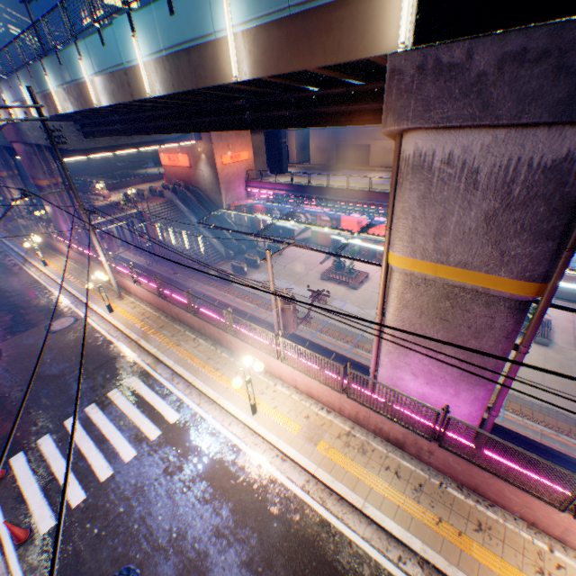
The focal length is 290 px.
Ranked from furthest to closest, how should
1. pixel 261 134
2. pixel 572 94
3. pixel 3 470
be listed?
pixel 261 134, pixel 3 470, pixel 572 94

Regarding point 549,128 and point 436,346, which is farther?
point 436,346

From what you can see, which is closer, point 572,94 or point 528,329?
point 572,94

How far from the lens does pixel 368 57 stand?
6.46m

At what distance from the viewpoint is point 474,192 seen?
573 cm

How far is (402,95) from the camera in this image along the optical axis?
18.7 feet

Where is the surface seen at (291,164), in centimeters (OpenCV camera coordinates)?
(62, -2448, 5697)

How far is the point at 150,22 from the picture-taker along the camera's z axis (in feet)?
32.3

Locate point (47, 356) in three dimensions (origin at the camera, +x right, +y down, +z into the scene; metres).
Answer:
(-10.85, 3.10, 12.98)

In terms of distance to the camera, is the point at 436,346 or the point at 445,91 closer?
the point at 445,91

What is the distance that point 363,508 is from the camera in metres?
7.03

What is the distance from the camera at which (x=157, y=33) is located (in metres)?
9.91

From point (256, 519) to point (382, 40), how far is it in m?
11.5

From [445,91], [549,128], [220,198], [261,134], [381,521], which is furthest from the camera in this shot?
[261,134]

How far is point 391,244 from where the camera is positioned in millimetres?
7441

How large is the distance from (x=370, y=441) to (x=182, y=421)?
6091 millimetres

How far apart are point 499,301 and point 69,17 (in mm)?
19319

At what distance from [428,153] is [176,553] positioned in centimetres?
1053

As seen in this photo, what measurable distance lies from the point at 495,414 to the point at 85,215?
1830 centimetres

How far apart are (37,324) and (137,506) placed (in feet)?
41.4

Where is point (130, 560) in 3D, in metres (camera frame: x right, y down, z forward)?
(-3.64, 6.30, 6.67)

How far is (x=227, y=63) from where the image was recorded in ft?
28.8

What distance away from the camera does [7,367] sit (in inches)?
494
